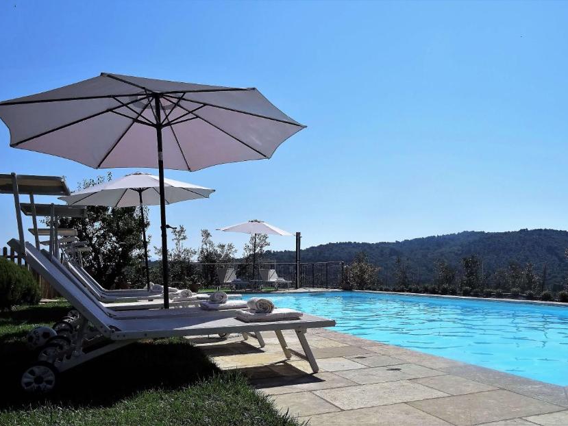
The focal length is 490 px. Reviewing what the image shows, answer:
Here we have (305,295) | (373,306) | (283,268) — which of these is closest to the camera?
(373,306)

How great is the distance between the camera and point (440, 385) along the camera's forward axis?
357 cm

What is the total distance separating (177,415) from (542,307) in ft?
41.9

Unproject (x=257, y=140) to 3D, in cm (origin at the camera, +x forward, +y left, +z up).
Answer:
(569, 30, 84)

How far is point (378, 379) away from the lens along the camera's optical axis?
3.80 meters

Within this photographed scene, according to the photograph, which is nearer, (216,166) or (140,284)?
(216,166)

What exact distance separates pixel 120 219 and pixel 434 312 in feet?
29.7

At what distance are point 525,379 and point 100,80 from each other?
158 inches

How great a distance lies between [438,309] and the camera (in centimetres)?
1318

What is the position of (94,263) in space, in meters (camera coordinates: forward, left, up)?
(14.35, 5.44, -1.45)

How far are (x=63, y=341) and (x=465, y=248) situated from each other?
116ft

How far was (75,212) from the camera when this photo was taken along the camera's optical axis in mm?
5294

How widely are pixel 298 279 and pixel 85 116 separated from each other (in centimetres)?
1527

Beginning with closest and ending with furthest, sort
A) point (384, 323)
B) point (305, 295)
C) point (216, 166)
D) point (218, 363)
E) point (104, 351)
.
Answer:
point (104, 351) < point (218, 363) < point (216, 166) < point (384, 323) < point (305, 295)

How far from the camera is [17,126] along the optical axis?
4643 mm

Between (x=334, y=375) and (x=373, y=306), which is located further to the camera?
(x=373, y=306)

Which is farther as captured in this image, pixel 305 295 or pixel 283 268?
pixel 283 268

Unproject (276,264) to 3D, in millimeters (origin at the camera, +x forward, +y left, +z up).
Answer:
(20321, 303, -2115)

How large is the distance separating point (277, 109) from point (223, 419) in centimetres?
281

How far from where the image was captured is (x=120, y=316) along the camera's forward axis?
432 centimetres

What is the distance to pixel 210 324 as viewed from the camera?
387 centimetres

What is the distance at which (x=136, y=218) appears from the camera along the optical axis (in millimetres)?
14604

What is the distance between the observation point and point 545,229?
31145 mm
